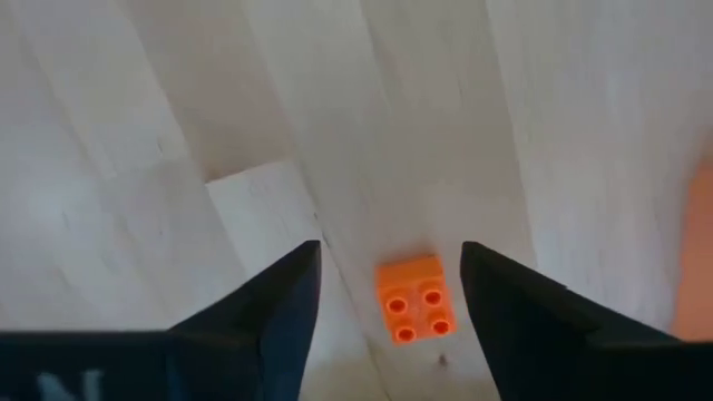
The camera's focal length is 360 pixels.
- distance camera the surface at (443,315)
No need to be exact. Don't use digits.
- one hundred seventy millimetres
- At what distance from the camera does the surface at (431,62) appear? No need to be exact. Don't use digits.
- one hundred fifty-five millimetres
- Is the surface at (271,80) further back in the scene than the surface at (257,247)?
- nope
